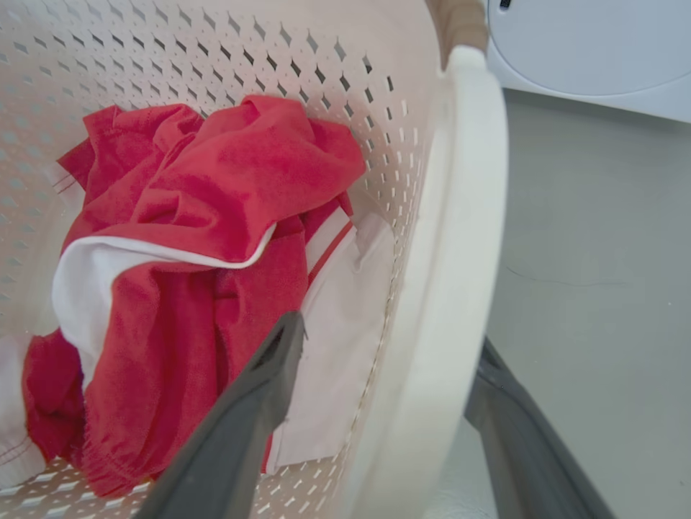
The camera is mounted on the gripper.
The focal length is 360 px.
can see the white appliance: 1
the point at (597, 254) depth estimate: 18.9 cm
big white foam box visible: 0
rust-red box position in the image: not in view
